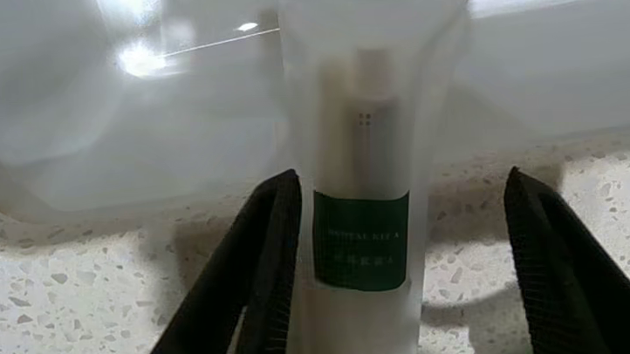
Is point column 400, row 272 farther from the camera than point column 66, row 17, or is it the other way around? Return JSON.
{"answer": "point column 66, row 17"}
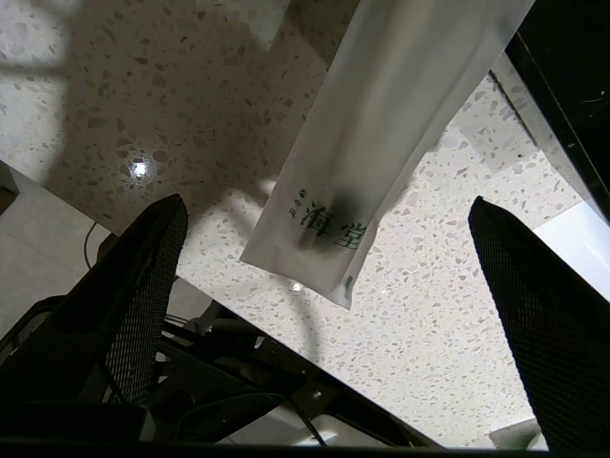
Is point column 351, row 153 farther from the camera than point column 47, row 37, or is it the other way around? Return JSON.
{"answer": "point column 47, row 37"}
